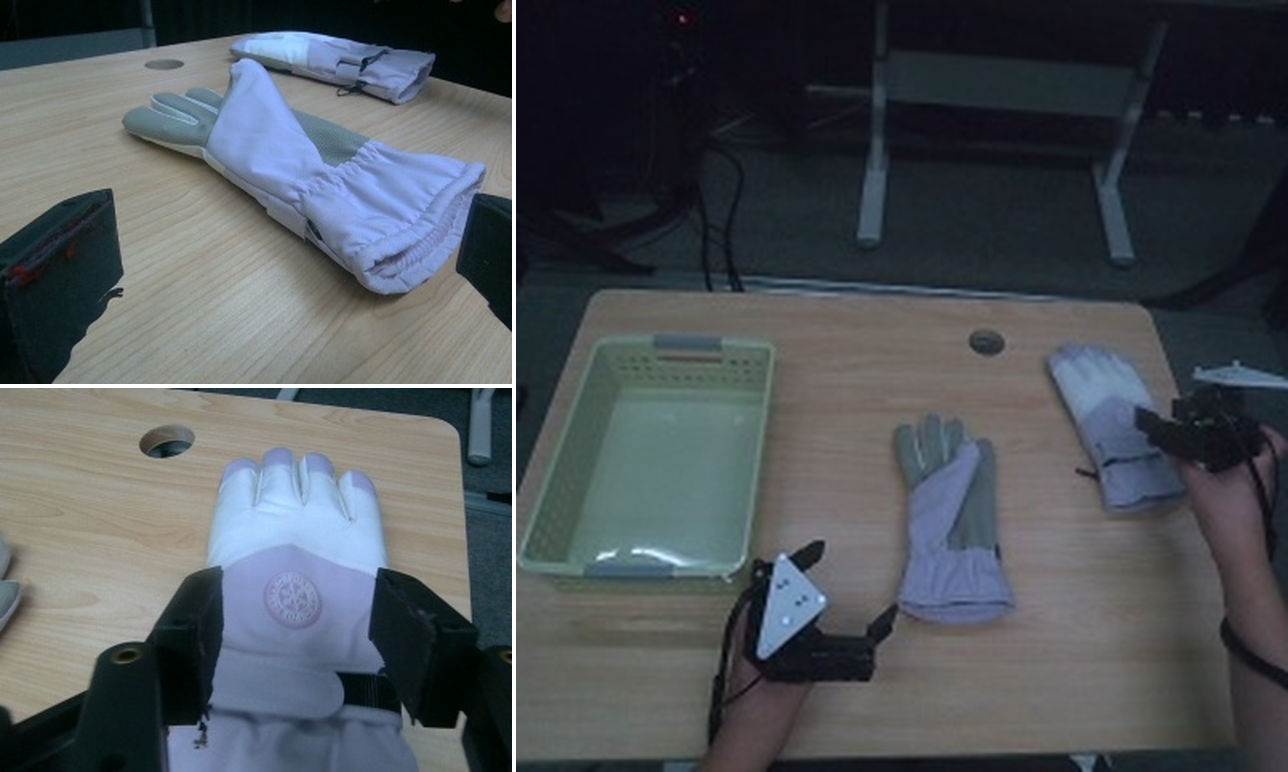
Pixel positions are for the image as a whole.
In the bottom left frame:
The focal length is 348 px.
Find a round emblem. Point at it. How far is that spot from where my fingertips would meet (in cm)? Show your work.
Where the fingertips would meet: at (290, 606), depth ≈ 11.2 cm
Round emblem: at (293, 587), depth ≈ 17.6 cm
Ahead = object depth − fingertip depth = 17.6 − 11.2 = 6.4 cm
Right of the fingertips ≈ 0.7 cm
Down from the fingertips ≈ -0.5 cm
Straight-line distance = √(ahead² + right² + down²) = √(6.4² + 0.7² + (-0.5)²) = 6.5 cm
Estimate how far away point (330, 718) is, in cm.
14.3
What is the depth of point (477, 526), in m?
1.020
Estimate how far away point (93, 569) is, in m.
0.232
